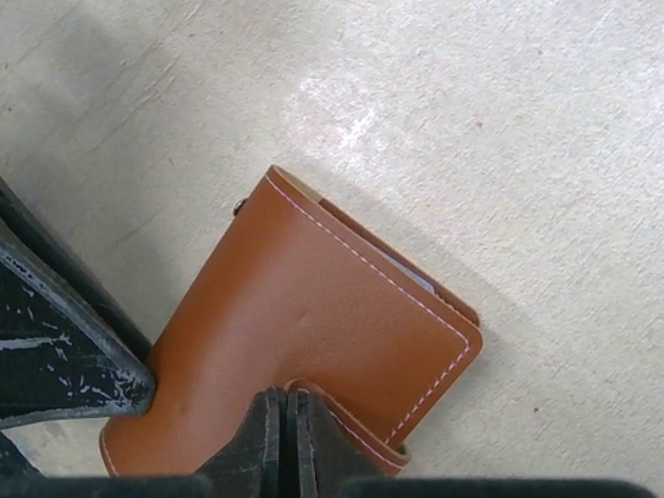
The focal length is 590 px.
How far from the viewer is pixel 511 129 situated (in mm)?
163

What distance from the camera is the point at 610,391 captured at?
15.6 centimetres

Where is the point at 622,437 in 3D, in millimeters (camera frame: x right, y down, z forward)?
(76, 50, 155)

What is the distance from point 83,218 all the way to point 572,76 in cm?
15.8

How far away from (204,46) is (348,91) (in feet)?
0.163

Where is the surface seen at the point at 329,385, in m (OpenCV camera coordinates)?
(-0.001, 0.036, 0.154)

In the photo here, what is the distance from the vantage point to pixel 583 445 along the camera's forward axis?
0.517 ft

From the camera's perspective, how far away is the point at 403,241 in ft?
0.558

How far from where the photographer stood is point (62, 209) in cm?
20.1

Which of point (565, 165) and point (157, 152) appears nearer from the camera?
point (565, 165)

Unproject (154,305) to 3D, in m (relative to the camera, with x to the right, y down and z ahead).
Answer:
(-0.059, 0.019, 0.191)

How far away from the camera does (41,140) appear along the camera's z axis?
20.3 centimetres

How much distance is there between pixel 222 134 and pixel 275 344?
70 millimetres

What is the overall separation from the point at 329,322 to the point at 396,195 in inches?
1.69

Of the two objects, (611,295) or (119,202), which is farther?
(119,202)

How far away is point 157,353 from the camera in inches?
6.98

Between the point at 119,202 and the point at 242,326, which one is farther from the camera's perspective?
the point at 119,202

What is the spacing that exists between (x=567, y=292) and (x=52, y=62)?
7.19 inches

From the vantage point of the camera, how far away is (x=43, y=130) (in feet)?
0.666

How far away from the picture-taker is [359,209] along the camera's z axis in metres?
0.174

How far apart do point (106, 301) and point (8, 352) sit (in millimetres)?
35
